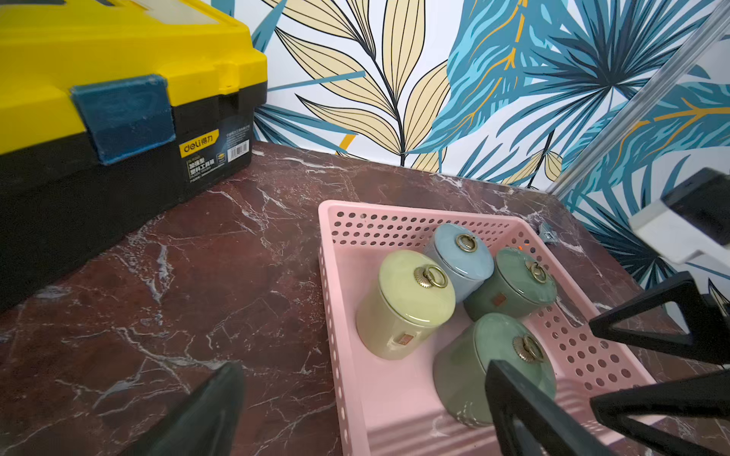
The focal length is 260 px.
Tell the distance of the fingers tips to the pink basket at (x=391, y=412). Report lengths in inches. Reply in plain English. 7.8 inches in a straight line.
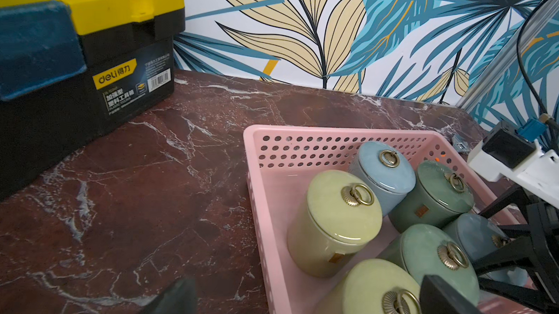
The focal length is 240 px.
Tell the distance of the fingers tips to the pink basket at (x=290, y=153). Report lengths in inches. Reply in plain English. 9.1 inches in a straight line.
